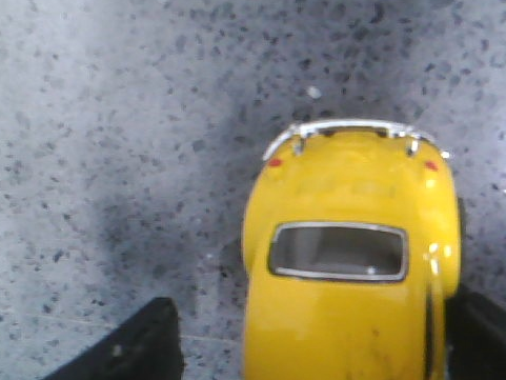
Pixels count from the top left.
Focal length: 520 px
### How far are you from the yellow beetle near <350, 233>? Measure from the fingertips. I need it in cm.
roughly 4.1 cm

